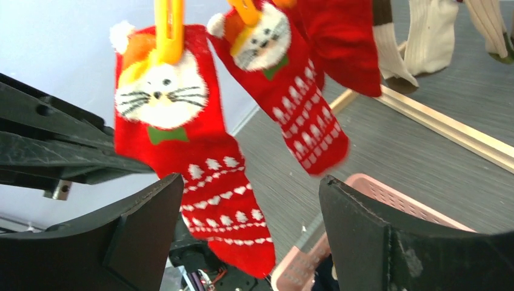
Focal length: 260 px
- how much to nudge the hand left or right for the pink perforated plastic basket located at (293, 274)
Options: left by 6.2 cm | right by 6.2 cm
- right by 6.2 cm
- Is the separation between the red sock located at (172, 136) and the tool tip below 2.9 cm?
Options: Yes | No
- No
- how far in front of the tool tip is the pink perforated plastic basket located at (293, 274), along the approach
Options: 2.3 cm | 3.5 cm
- 2.3 cm
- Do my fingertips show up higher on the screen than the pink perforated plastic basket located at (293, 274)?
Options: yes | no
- yes
